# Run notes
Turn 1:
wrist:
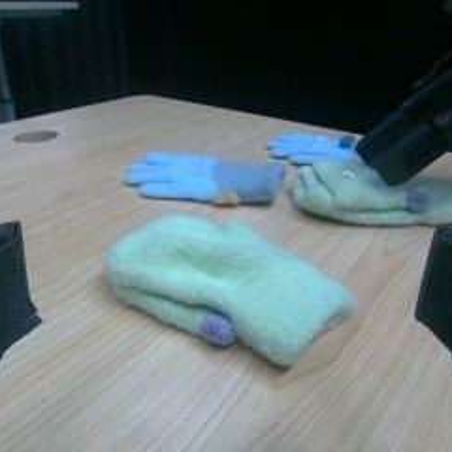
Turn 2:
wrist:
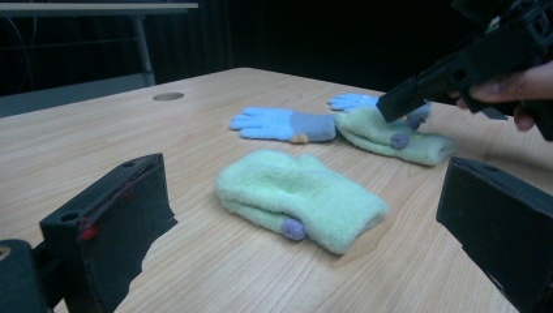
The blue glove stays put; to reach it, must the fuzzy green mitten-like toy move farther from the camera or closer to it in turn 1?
farther

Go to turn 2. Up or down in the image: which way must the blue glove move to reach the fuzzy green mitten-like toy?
down

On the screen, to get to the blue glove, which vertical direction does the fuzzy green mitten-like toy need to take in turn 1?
up

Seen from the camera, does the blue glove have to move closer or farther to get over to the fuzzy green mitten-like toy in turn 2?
closer

